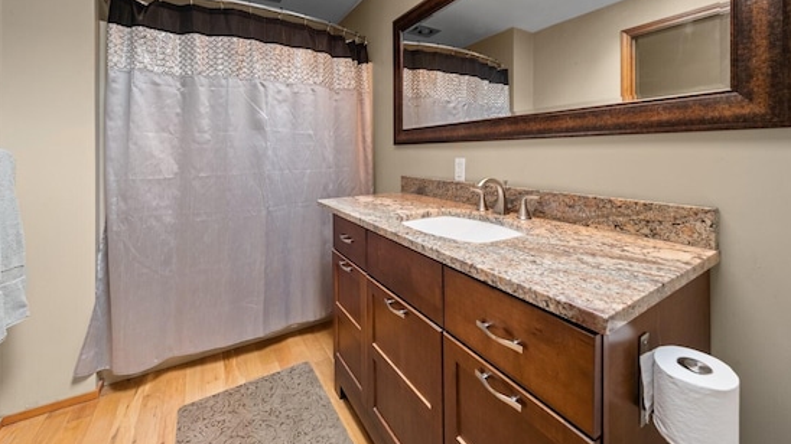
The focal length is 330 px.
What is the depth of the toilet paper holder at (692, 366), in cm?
61.9
